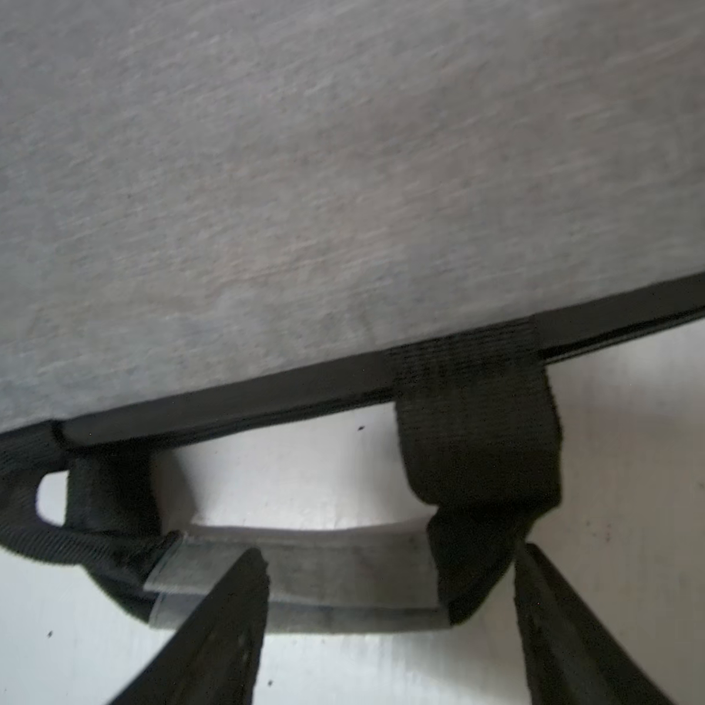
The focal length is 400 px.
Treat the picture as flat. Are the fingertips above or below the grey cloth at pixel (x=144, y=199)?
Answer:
The fingertips appear below the grey cloth at pixel (x=144, y=199) in the picture.
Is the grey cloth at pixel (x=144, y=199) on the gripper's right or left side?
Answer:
The grey cloth at pixel (x=144, y=199)? left.
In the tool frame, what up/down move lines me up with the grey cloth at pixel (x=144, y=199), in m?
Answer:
The gripper should go 0.074 m up.
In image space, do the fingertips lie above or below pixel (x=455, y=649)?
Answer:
The fingertips appear above pixel (x=455, y=649) in the camera image.
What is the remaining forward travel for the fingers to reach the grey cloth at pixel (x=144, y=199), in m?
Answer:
Approx. 0.050 m.
